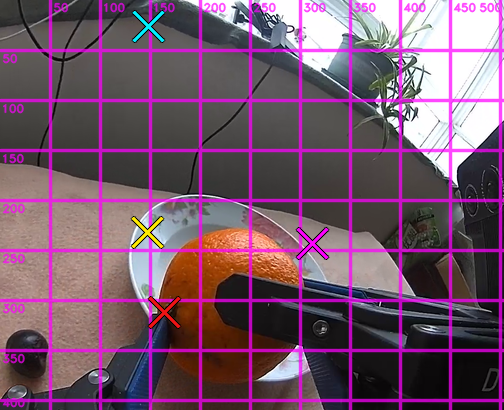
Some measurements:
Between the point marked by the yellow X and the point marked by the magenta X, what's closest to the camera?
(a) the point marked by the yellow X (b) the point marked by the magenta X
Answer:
a
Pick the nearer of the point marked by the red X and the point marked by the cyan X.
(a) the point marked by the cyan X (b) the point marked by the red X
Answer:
b
